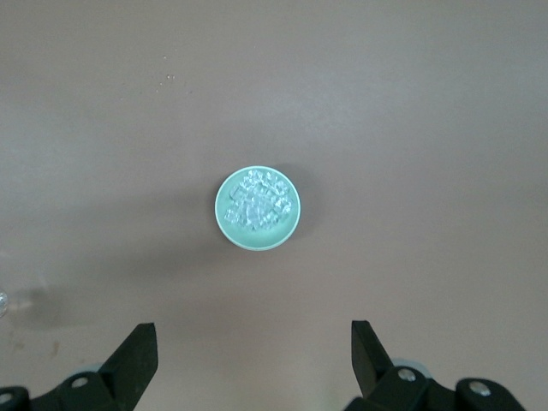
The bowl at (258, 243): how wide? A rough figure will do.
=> 5 inches.
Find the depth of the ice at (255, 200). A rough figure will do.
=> 21 inches.
